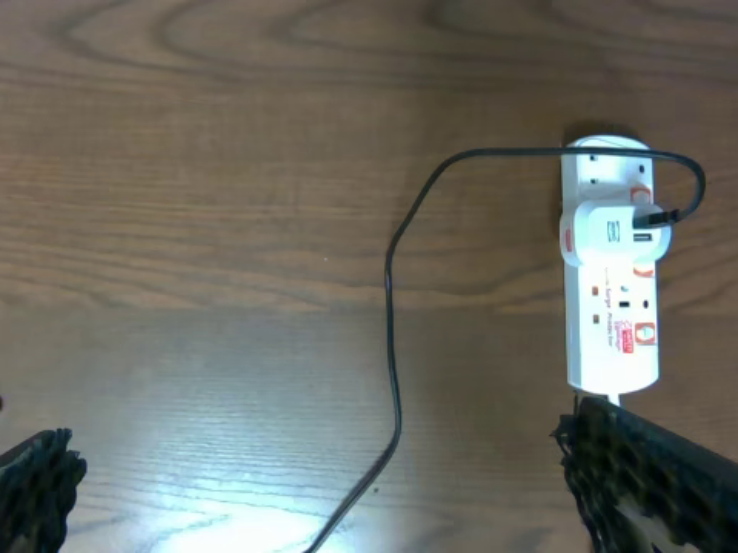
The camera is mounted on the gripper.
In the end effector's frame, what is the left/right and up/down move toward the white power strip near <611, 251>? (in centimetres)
It's 23 cm to the right and 6 cm down in the gripper's frame.
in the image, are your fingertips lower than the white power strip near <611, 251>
Yes.
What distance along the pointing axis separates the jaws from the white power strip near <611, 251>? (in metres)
I'd say 0.27 m.
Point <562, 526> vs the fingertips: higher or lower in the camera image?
In the camera image, point <562, 526> appears lower than the fingertips.
